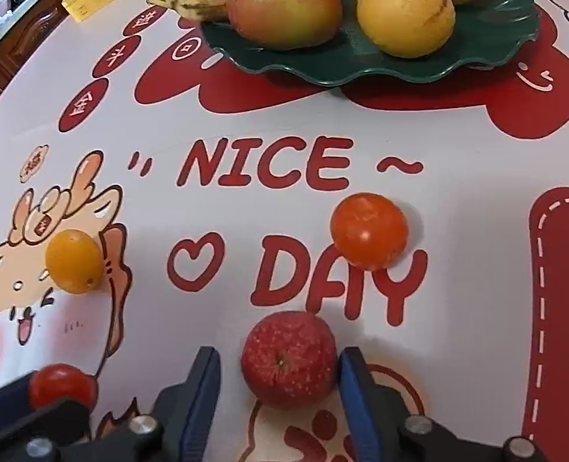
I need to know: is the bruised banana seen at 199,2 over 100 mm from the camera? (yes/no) yes
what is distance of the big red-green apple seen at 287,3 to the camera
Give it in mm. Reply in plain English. I'd say 163 mm.
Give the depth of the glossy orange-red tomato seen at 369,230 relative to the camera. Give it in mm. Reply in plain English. The glossy orange-red tomato seen at 369,230 sits about 123 mm away.
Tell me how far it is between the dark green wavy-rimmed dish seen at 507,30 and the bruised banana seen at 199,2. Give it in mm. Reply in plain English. 196 mm or so.
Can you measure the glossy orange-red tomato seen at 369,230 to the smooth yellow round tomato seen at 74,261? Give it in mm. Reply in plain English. About 137 mm apart.
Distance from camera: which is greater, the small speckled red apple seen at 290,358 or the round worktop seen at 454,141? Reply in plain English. The round worktop is deeper.
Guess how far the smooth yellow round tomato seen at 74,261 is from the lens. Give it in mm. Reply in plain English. Close to 154 mm.
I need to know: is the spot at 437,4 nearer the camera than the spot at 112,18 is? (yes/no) yes
